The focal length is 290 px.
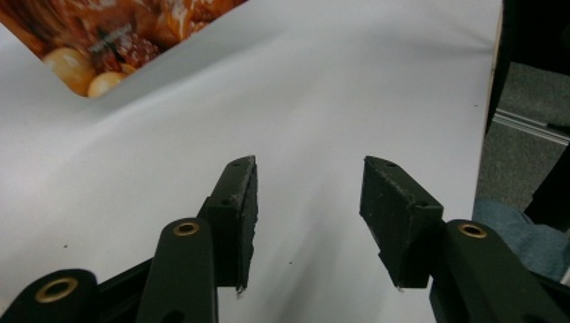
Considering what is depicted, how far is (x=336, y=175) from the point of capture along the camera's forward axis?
0.169m

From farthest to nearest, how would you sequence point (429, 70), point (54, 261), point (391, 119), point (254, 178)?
point (429, 70)
point (391, 119)
point (54, 261)
point (254, 178)

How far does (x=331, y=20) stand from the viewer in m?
0.290

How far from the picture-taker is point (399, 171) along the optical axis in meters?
0.090

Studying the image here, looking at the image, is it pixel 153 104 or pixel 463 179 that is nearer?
pixel 463 179

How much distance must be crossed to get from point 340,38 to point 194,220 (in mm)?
247

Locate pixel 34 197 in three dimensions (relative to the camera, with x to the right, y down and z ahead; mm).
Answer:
(-134, 19, 155)

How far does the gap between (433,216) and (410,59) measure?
0.217 metres

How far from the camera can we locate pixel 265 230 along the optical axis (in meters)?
0.147

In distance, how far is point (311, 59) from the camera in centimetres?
24.5

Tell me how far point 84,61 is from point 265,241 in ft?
0.514

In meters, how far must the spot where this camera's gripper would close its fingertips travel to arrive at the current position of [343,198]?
0.054

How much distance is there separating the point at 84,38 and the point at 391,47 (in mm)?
236

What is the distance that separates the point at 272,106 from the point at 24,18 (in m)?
0.145

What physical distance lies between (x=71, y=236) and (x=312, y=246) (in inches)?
4.66

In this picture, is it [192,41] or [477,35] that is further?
[477,35]

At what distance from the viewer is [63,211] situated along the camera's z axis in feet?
0.492

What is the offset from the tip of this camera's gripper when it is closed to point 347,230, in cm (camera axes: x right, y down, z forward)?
(2.2, 2.9, 3.5)

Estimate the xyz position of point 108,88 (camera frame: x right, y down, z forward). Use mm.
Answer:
(-118, -49, 194)

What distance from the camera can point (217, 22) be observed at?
28.3 centimetres

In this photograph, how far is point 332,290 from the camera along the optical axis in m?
0.129

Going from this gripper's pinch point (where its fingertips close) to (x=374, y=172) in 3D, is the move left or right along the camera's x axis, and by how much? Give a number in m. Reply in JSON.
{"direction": "right", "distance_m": 0.019}

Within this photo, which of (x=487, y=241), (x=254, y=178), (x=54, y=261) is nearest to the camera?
(x=487, y=241)

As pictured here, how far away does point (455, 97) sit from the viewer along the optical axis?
0.219 meters

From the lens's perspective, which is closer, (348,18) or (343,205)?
(343,205)

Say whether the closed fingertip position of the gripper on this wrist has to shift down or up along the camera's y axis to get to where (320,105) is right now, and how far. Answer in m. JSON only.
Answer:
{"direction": "up", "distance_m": 0.046}

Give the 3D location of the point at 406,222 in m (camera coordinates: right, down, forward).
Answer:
(0.031, 0.016, 0.073)
